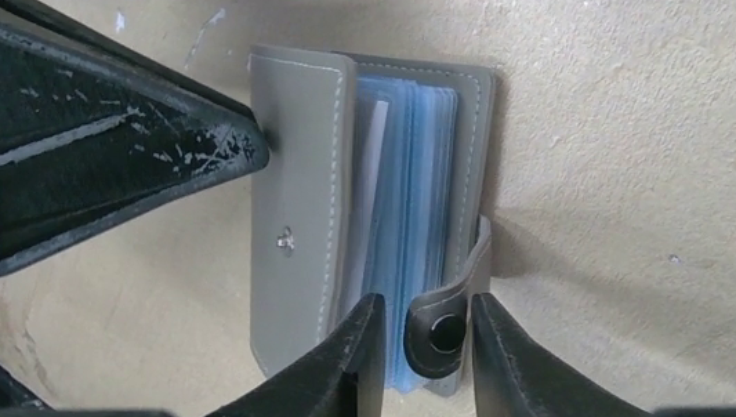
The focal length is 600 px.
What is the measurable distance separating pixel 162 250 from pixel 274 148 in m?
0.116

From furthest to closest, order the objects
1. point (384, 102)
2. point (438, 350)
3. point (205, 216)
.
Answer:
point (205, 216) → point (384, 102) → point (438, 350)

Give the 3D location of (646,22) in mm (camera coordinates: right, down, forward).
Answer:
(69, -46, 143)

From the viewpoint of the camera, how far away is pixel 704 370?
149 millimetres

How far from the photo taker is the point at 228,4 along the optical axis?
219 millimetres

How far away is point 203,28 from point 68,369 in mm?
210

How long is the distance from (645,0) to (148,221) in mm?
212

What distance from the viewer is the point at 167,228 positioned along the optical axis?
262mm

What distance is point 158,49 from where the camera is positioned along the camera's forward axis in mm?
243

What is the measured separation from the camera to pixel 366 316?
0.123m

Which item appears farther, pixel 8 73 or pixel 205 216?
pixel 205 216

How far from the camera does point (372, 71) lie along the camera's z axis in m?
0.189

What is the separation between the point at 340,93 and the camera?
0.473 feet

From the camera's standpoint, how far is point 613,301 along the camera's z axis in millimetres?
160

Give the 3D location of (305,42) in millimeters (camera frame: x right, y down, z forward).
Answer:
(-20, -54, 203)

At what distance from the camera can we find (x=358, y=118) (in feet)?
0.509

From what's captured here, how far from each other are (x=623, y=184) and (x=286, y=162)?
3.58 inches

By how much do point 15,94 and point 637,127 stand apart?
147 millimetres

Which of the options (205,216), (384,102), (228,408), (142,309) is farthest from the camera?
(142,309)

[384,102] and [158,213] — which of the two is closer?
[384,102]

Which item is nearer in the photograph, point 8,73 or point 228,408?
point 228,408

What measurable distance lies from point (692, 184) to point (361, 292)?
0.300ft

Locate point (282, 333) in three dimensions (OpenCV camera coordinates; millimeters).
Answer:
(-26, 39, 187)
